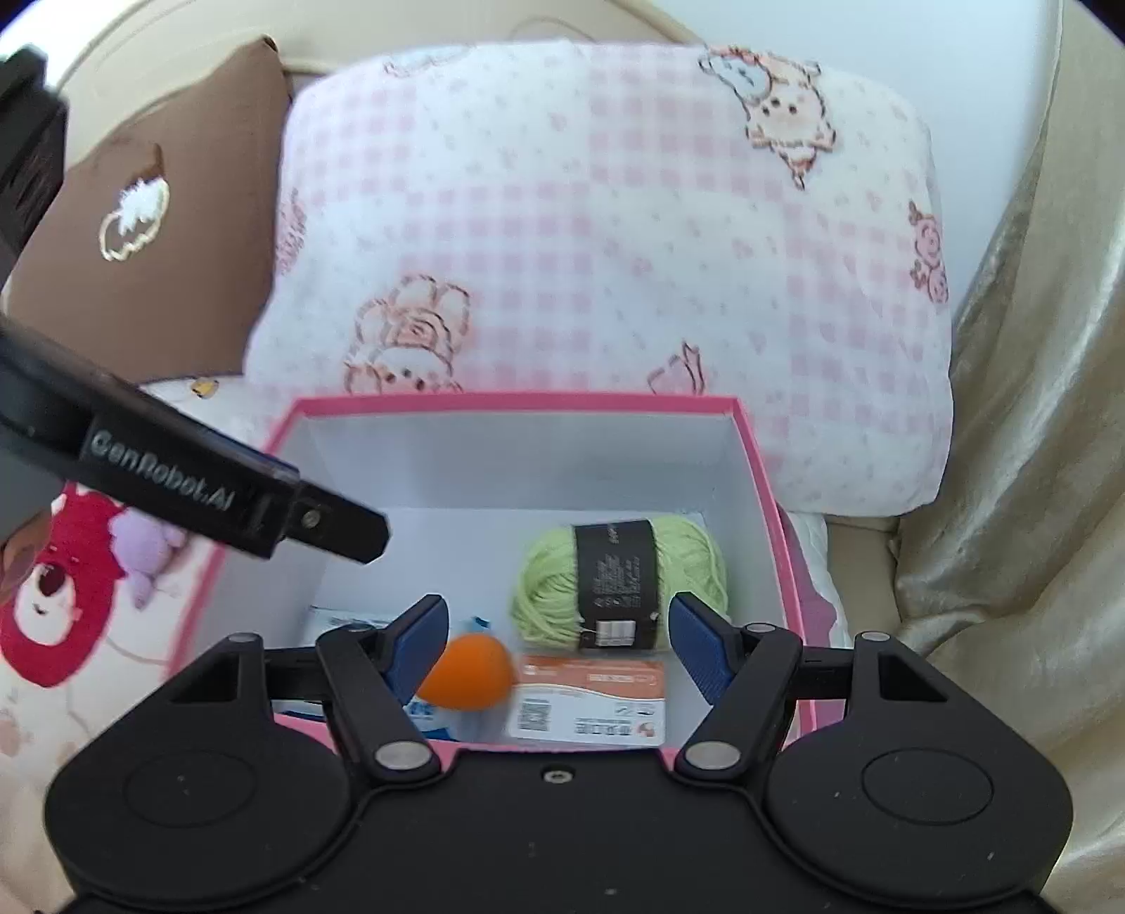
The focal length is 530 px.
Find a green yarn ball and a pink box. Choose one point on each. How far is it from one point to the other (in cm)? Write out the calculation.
Green yarn ball: at (689, 560), depth ~ 26.7 cm
Pink box: at (466, 477), depth ~ 36.0 cm
Gap in the image plane ~ 13.9 cm
Depth gap = 36.0 - 26.7 = 9.3 cm
Distance = sqrt(gap in the image plane**2 + depth gap**2) = sqrt(13.9**2 + 9.3**2) = 16.7 cm
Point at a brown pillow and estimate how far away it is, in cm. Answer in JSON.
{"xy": [154, 280], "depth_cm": 41.2}
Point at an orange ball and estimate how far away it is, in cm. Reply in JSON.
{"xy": [470, 677], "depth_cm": 24.3}
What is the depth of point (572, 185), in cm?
33.6
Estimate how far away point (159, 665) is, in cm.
28.6
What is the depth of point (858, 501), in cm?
37.3
